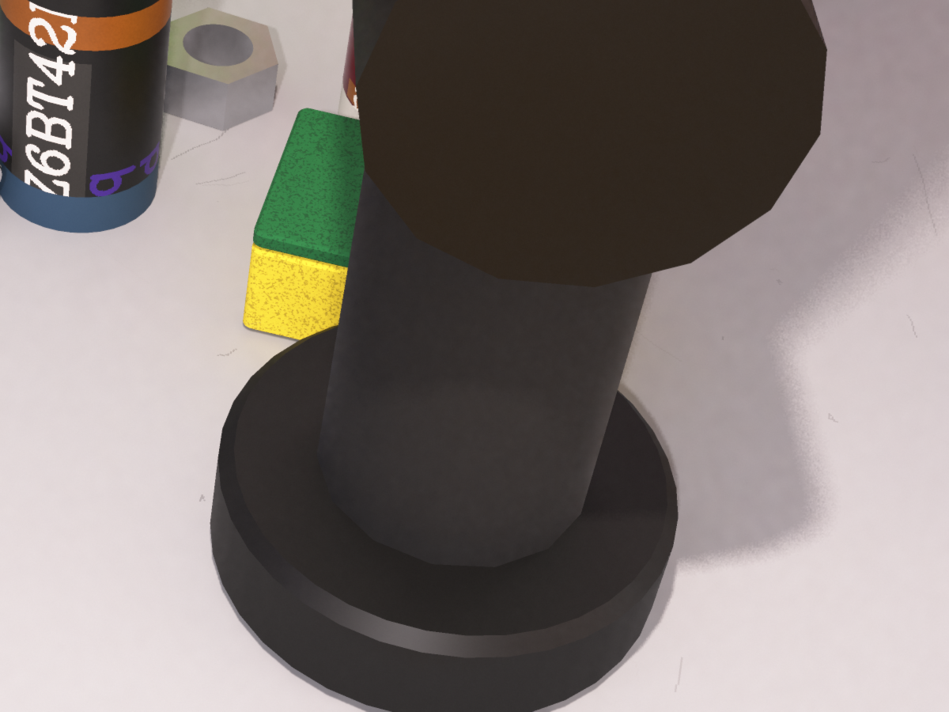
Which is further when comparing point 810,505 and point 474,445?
point 810,505

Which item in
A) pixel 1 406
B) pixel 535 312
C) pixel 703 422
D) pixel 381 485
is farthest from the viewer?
pixel 703 422

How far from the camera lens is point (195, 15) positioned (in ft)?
2.467

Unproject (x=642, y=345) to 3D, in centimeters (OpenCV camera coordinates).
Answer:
(5.5, -0.3, 69.6)

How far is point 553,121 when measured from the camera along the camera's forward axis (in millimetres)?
447

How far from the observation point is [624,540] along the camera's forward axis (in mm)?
585

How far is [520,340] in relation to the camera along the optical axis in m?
0.512

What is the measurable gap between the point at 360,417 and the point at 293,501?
3.9cm

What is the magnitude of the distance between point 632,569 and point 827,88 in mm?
305

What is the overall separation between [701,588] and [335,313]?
14.0cm

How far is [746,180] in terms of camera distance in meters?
0.461

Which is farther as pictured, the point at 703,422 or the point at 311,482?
the point at 703,422

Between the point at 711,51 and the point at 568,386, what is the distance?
0.390ft

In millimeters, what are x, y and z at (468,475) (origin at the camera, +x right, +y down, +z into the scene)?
(-2, 30, 544)

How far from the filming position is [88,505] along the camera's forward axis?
60.8 cm

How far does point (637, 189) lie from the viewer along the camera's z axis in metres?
0.461

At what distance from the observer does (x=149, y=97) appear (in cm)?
66.9

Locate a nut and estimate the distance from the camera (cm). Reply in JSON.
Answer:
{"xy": [219, 69], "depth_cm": 73.2}
